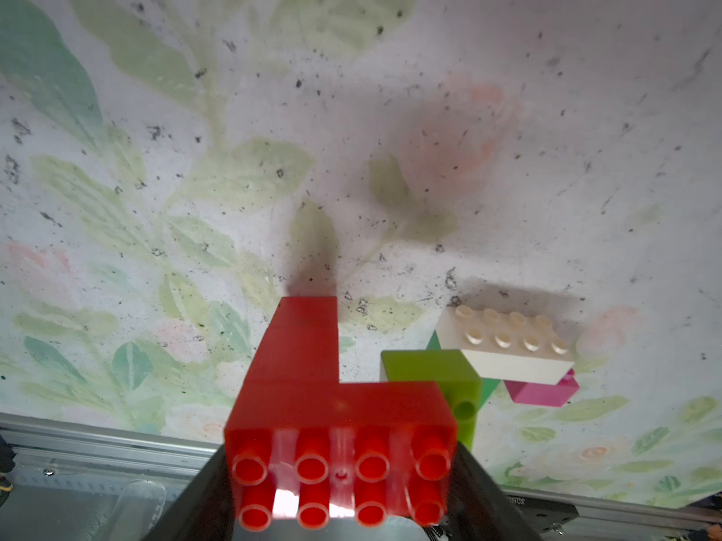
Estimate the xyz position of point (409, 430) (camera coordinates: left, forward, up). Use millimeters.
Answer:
(-13, 83, -41)

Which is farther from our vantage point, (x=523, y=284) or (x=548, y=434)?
(x=548, y=434)

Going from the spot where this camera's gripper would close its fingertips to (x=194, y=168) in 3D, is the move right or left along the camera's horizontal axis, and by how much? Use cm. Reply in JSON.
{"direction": "left", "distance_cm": 6.9}

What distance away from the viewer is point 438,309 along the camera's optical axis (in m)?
0.18

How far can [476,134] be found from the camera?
131 mm

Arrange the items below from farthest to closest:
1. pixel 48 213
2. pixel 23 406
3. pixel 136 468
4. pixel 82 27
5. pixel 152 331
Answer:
pixel 136 468 > pixel 23 406 > pixel 152 331 > pixel 48 213 > pixel 82 27

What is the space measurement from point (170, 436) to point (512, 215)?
312mm

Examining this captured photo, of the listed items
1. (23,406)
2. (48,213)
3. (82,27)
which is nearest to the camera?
(82,27)

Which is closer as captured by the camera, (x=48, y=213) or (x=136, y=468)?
(x=48, y=213)

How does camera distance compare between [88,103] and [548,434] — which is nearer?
[88,103]

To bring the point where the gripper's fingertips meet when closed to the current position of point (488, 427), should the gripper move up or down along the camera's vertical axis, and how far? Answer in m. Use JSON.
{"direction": "down", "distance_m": 0.071}

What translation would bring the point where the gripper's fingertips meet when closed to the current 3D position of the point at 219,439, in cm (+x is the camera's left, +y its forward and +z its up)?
(12.3, 16.8, -8.8)

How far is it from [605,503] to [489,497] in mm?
437

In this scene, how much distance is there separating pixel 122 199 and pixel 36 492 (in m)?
0.41

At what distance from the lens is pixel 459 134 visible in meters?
0.13

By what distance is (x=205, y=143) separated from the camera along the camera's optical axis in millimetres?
127

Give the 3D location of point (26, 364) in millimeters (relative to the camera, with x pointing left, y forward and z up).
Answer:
(238, 197, -62)

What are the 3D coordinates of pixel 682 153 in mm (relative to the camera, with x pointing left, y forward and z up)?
(-136, 141, 46)

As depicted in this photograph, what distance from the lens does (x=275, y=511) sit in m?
0.08

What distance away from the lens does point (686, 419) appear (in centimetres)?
26.4

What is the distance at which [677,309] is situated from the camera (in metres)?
0.19

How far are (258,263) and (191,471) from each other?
0.873 ft

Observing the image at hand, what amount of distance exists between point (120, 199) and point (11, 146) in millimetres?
43

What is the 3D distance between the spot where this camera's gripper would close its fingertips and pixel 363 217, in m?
0.10

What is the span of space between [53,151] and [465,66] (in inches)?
6.83

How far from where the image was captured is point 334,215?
0.15 meters

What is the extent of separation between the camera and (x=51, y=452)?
264 mm
